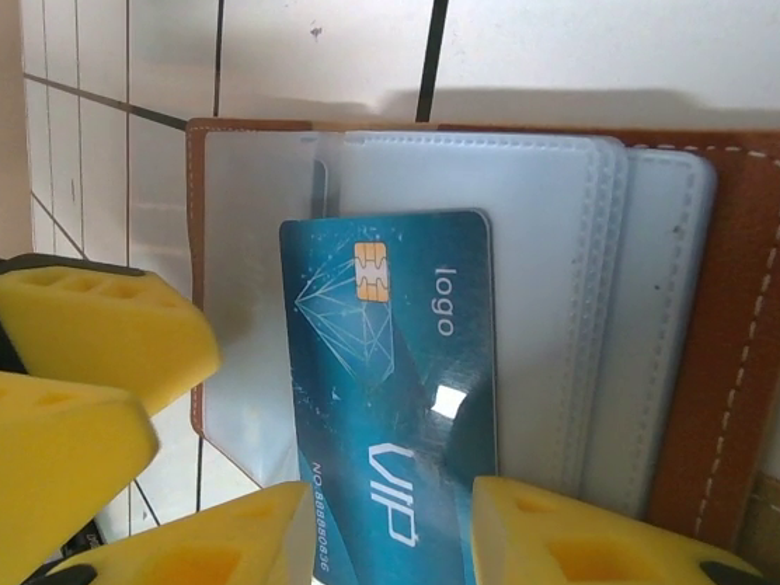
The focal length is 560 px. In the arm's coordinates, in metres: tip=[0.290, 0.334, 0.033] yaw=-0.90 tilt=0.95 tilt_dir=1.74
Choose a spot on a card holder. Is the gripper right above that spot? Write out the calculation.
Card holder: at (762, 313)
Spot straight below the gripper: (440, 490)
Error right in the picture ≈ 0.048 m
Error up in the picture ≈ 0.033 m
Picture right, in the arm's axes = (cos(yaw), sin(yaw)) = (cos(-0.90), sin(-0.90)) = (0.622, -0.783)
Picture up, in the arm's axes = (-sin(yaw), cos(yaw)) = (0.783, 0.622)
Move = error right × picture right + error up × picture up = 0.048 × (0.622, -0.783) + 0.033 × (0.783, 0.622) = (0.056, -0.017) m
Target = tip + move = (0.290, 0.334) + (0.056, -0.017) = (0.346, 0.317) m
Length of the move = √(0.056² + (-0.017)²) = 0.059 m
Lined up (within 0.02 m)? 0.059 ≥ 0.02, so no
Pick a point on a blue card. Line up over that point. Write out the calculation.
Blue card: at (383, 355)
Spot straight below the gripper: (440, 490)
Error right in the picture ≈ -0.011 m
Error up in the picture ≈ 0.023 m
Picture right, in the arm's axes = (cos(yaw), sin(yaw)) = (cos(-0.90), sin(-0.90)) = (0.622, -0.783)
Picture up, in the arm's axes = (-sin(yaw), cos(yaw)) = (0.783, 0.622)
Move = error right × picture right + error up × picture up = -0.011 × (0.622, -0.783) + 0.023 × (0.783, 0.622) = (0.011, 0.023) m
Target = tip + move = (0.290, 0.334) + (0.011, 0.023) = (0.301, 0.357) m
Length of the move = √(0.011² + 0.023²) = 0.025 m
Lined up to begin with (within 0.02 m)? 0.025 ≥ 0.02, so no
